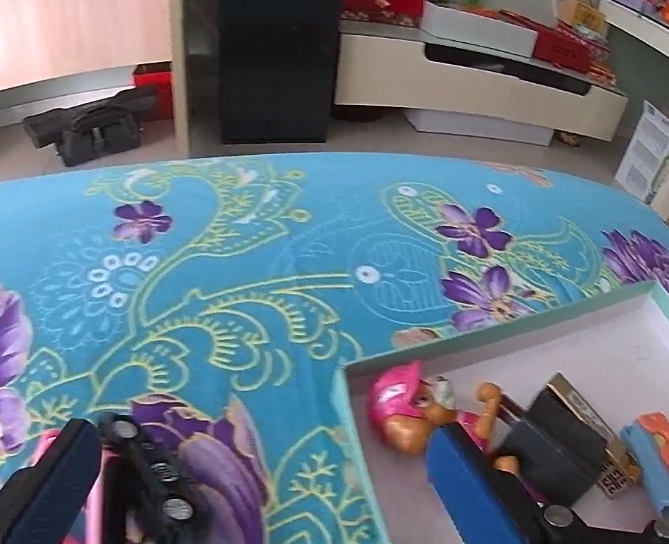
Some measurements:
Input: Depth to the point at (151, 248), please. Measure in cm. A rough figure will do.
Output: 26 cm.
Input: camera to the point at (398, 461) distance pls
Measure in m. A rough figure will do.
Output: 0.19 m.
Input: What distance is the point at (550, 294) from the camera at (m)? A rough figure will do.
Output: 0.29 m.
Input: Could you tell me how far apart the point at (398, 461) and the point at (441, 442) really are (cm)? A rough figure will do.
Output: 10 cm.
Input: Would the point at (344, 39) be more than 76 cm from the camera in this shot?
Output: Yep.
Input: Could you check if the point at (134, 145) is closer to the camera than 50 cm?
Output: Nope.
